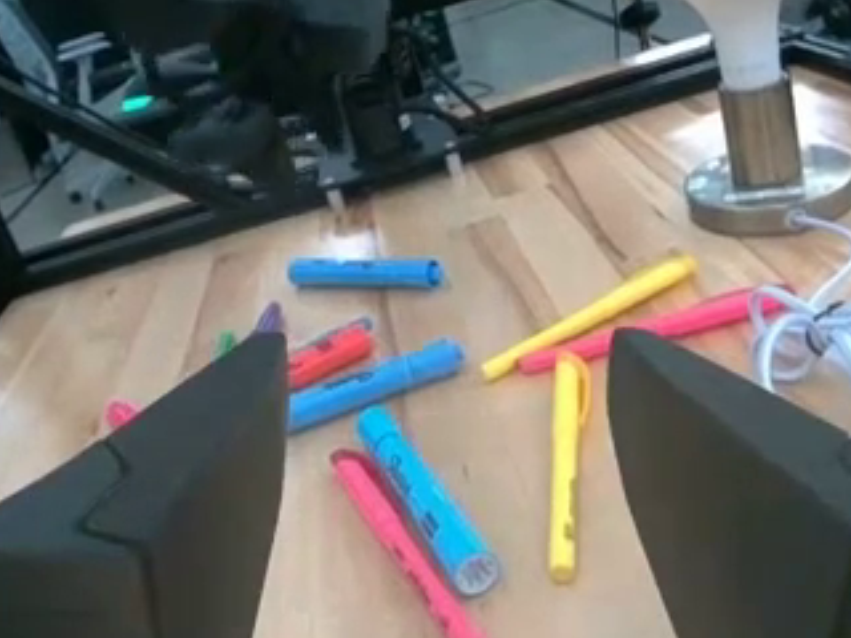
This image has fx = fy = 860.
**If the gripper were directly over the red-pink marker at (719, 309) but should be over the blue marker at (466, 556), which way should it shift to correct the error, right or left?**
left

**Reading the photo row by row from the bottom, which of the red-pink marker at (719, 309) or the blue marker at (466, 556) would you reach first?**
the blue marker

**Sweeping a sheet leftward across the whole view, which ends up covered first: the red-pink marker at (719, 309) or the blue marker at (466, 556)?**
the red-pink marker

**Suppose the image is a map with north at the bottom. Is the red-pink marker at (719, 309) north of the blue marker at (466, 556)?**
no

